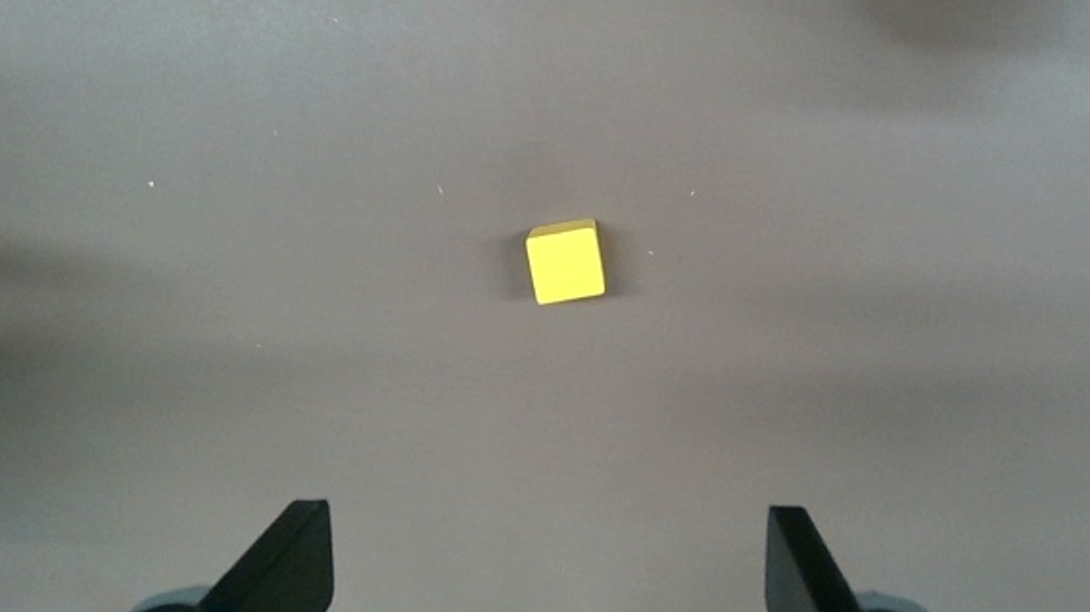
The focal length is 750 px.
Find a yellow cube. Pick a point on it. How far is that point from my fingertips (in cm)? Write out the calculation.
Where the fingertips would meet: at (556, 524), depth ~ 16.4 cm
Yellow cube: at (565, 250), depth ~ 52.8 cm
Forward = object depth - fingertip depth = 52.8 - 16.4 = 36.4 cm
Right of the fingertips ~ -1.8 cm
Down from the fingertips ~ -6.3 cm
Distance = sqrt(forward**2 + right**2 + down**2) = sqrt(36.4**2 + (-1.8)**2 + (-6.3)**2) = 37.0 cm
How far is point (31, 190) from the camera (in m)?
0.56
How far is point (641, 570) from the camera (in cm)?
63.4
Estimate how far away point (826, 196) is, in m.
0.57
